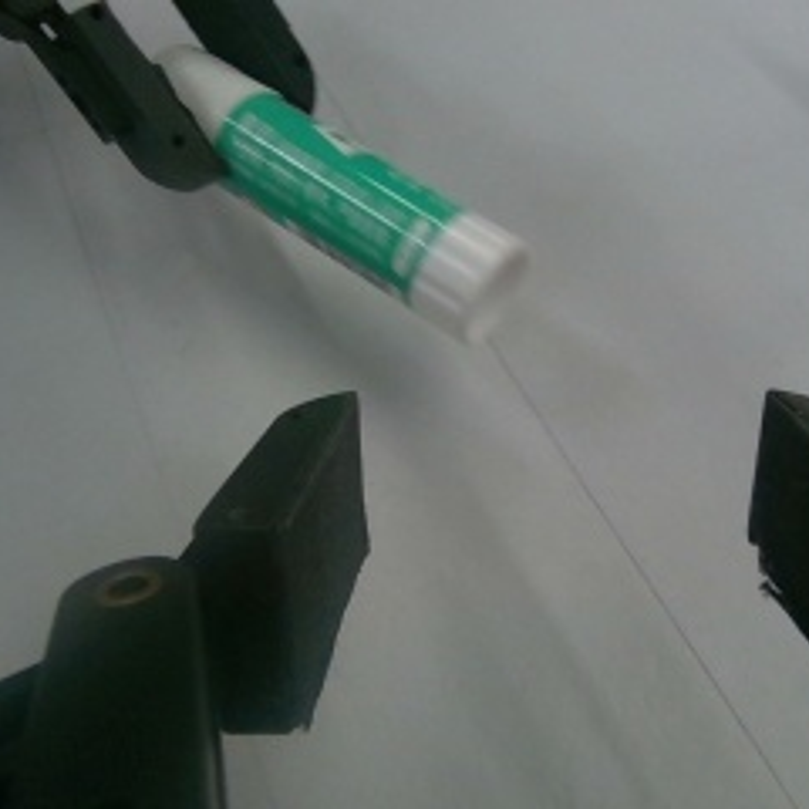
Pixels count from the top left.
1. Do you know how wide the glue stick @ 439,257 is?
2.2 cm
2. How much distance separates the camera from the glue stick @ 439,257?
14.5 cm
